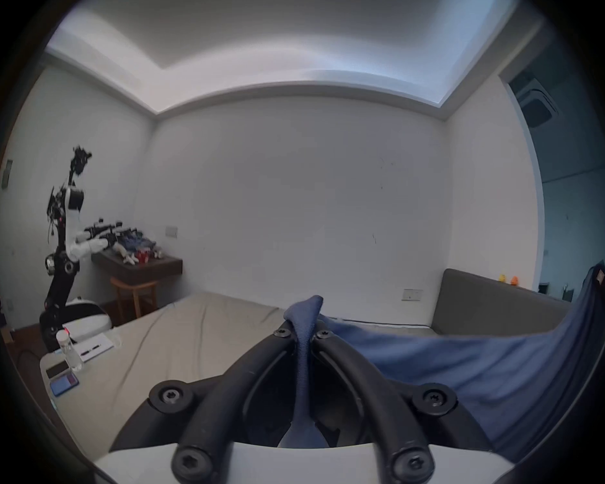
1. Pixel column 243, row 347 vs pixel column 222, row 129: is the first one nearer the camera?
yes
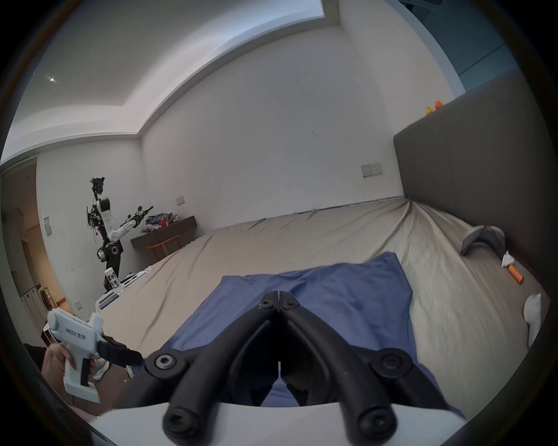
2. Pixel column 340, row 92 vs pixel column 264, row 91: is the first one nearer the camera?
yes
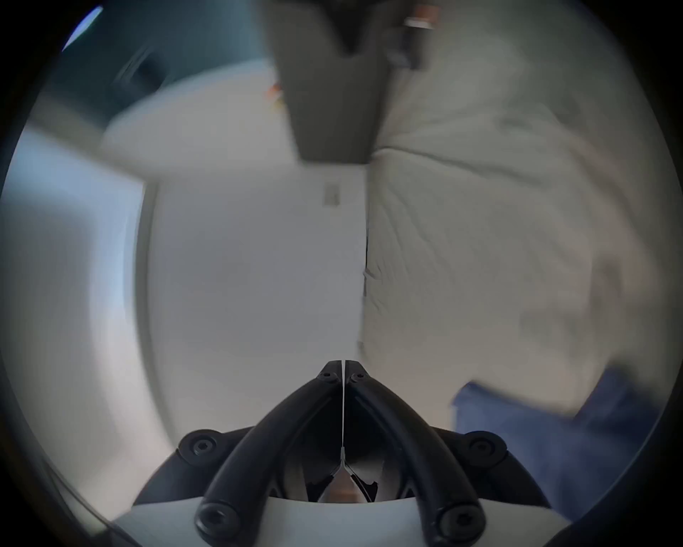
3. Pixel column 341, row 105 vs pixel column 372, row 256: is the first one nearer the camera?
yes
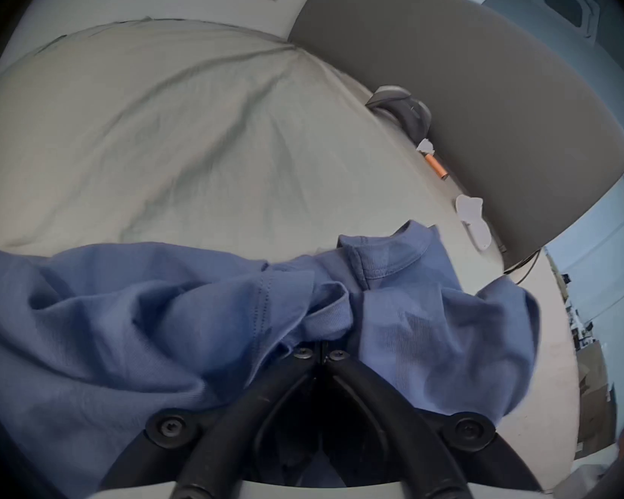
4. Pixel column 421, row 114 vs pixel column 378, row 232: is the first one nearer the camera?
no
